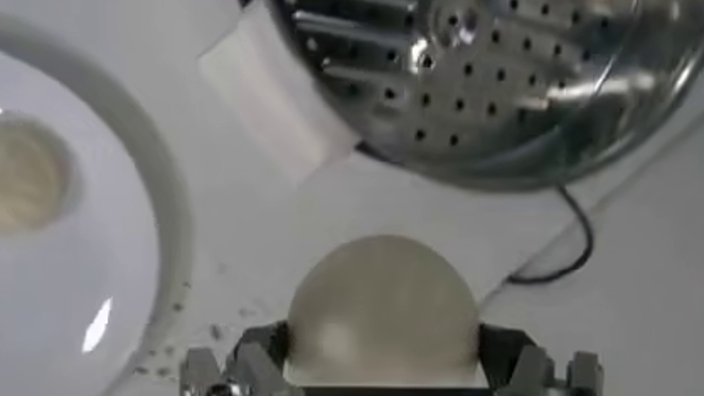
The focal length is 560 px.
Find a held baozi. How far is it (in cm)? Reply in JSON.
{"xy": [379, 310], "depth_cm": 22.3}
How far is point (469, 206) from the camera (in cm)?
54.3
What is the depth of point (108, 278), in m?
0.448
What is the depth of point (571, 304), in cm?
59.6
